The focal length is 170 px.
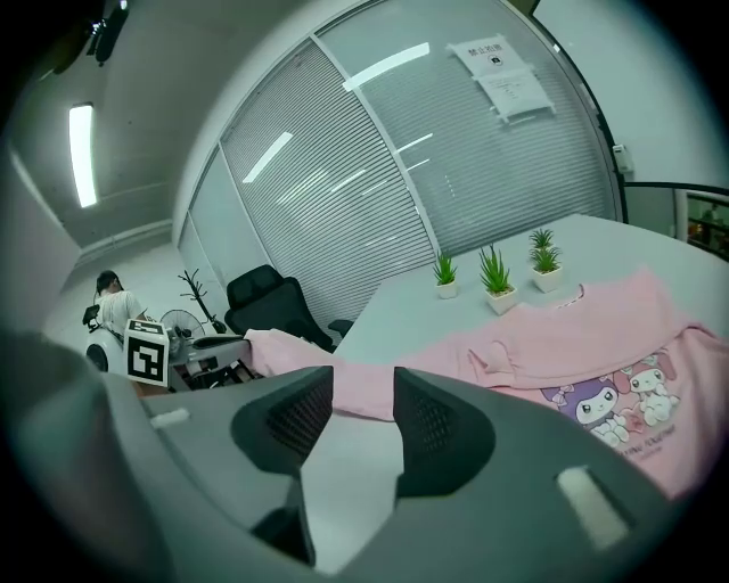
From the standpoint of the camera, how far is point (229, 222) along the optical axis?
1252mm

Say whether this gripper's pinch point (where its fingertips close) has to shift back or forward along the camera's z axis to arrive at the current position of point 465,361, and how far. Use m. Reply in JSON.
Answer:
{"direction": "forward", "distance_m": 0.126}

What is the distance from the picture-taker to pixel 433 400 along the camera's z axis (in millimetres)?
64

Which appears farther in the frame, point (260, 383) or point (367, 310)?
point (367, 310)

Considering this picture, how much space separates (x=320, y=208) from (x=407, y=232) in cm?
50.4

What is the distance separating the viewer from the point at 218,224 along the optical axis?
1326 mm

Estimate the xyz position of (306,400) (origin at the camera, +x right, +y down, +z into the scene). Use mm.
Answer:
(-28, 56, 72)

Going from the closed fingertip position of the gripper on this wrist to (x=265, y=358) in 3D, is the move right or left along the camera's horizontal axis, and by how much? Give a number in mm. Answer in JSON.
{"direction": "left", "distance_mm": 151}

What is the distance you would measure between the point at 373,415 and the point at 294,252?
3.591ft

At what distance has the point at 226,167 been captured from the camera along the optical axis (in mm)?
1020

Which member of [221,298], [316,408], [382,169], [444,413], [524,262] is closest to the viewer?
[444,413]

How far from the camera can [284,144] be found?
2.699 feet

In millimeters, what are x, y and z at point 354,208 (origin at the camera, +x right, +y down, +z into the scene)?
(-50, -398, 859)

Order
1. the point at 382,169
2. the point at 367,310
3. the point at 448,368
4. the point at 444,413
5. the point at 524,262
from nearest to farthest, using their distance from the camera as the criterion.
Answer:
1. the point at 444,413
2. the point at 448,368
3. the point at 524,262
4. the point at 367,310
5. the point at 382,169

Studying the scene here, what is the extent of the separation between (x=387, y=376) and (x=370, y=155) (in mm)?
904

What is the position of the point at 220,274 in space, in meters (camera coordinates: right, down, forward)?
(-1.655, -0.111, 1.641)

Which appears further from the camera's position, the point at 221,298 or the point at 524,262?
the point at 221,298

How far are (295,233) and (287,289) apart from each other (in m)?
0.366

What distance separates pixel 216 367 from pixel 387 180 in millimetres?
895

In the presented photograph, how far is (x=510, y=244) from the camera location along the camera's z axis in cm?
53.4

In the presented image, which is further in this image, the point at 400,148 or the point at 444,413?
the point at 400,148

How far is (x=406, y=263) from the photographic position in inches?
34.86

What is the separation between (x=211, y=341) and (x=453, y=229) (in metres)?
0.922

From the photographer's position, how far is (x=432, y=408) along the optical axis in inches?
2.53

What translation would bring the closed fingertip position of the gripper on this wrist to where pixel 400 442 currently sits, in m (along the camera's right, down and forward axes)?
(0.053, 0.150, 0.066)

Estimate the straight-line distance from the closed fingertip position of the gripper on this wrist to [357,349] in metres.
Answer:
0.344

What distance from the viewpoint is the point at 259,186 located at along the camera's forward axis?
1.001m
